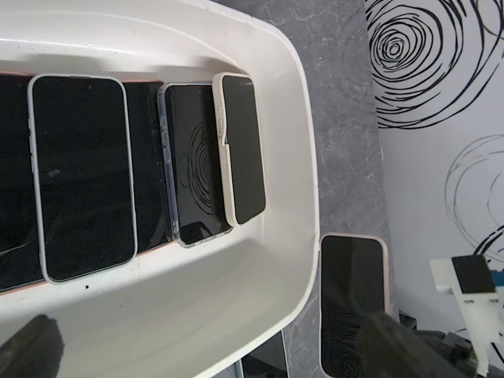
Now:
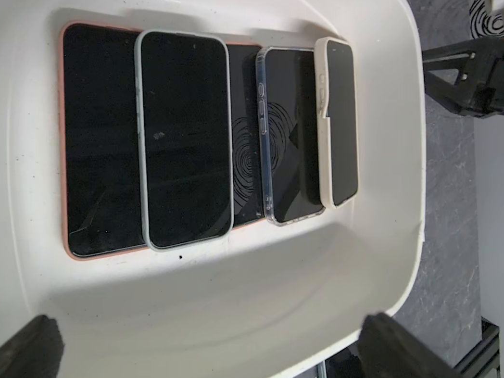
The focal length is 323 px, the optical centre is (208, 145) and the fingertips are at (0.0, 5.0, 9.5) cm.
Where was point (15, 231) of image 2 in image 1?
out of view
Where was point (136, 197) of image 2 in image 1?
[32, 234]
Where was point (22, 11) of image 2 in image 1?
out of view
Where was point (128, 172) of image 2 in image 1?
[22, 211]
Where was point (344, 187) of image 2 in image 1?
[248, 206]
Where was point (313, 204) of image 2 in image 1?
[222, 224]
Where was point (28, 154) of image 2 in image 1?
out of view
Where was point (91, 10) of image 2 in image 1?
out of view
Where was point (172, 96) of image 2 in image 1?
[67, 135]
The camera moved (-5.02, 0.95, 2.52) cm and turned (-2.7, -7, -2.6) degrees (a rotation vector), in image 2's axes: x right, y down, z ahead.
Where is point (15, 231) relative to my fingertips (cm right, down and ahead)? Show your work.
In image 1: out of view, so can't triangulate
Estimated depth ≈ 19.2 cm
Right of the camera ≈ -11.5 cm
Down from the camera ≈ 4.8 cm
From the fingertips = (right, down, depth) − fingertips = (-11.5, 4.8, 19.2) − (0.0, 5.0, 9.5) = (-11.5, -0.2, 9.7) cm
Between the fingers? no
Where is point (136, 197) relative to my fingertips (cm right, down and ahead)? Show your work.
In image 1: (32, 234)
Lens distortion: small
Without the rotation = (32, 234) rotated by (2.7, 7, 2.6) degrees = (79, 207)
Parallax in x = 79 − 136 = -57 px
Pixels from centre = 79 − 208 = -129 px
Depth = (focal length × move right − pixels from centre × move ahead) ÷ parallax = (323 × (-5.02) − (-129) × 2.52) ÷ (-57) = (-1621.46 − (-325.08)) ÷ (-57) = -1296.38 ÷ (-57) = 22.7 cm
Right of the camera ≈ -5.1 cm
Down from the camera ≈ 3.5 cm
From the fingertips = (right, down, depth) − fingertips = (-5.1, 3.5, 22.7) − (0.0, 5.0, 9.5) = (-5.1, -1.5, 13.2) cm
Between the fingers? no
